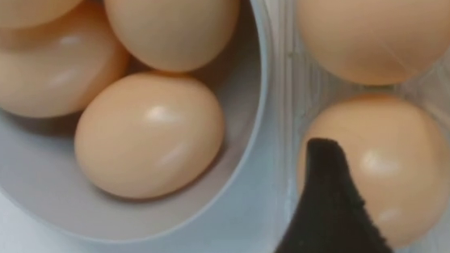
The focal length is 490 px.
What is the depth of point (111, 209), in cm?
17.8
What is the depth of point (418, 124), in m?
0.14
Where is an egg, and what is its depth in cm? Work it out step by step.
Location: (376, 169)
Endpoints: (311, 124), (449, 202)
Span in pixels = √((449 - 311)² + (202 - 124)²) = 159 px
Actual span ≈ 4.5 cm
Depth = focal length × actual span / span in pixels = 490 × 4.5 / 159 = 13.9 cm
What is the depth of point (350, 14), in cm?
12.8
